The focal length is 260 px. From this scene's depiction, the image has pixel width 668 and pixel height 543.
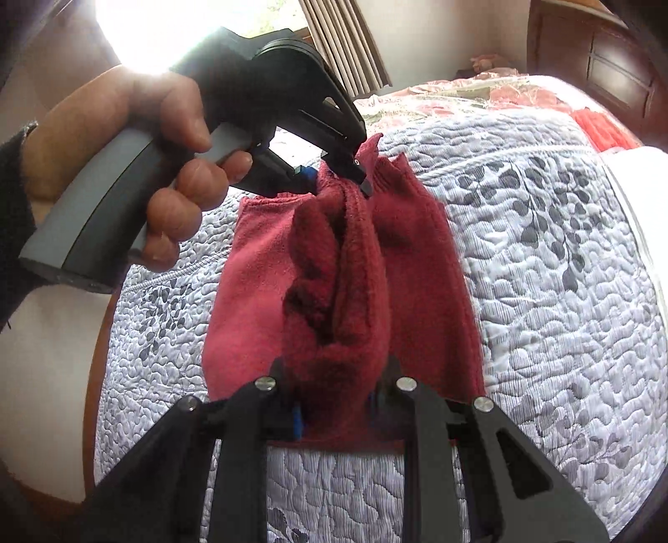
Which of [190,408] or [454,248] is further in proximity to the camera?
[454,248]

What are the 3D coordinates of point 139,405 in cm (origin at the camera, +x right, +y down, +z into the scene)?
(-31.4, 21.0, 27.9)

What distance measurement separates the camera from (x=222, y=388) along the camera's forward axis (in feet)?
0.654

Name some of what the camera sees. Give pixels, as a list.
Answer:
- red garment (334, 272)
- curtain (342, 46)
- quilt (564, 272)

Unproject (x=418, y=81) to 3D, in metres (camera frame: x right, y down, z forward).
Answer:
(0.552, -1.286, 1.291)

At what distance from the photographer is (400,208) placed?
24.1cm

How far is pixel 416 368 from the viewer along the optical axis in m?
0.171

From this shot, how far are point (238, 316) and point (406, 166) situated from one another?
0.239 meters

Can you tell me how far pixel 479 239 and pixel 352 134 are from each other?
159 mm

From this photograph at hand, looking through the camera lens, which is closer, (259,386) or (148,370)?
(259,386)

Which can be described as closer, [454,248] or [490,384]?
[490,384]

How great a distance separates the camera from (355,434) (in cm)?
17.5

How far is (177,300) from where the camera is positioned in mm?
387

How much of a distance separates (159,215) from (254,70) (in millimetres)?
80

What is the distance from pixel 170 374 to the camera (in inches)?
11.84

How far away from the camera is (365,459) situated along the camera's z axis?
0.171 metres

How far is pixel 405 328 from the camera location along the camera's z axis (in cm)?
18.7

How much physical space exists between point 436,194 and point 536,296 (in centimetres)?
15.4
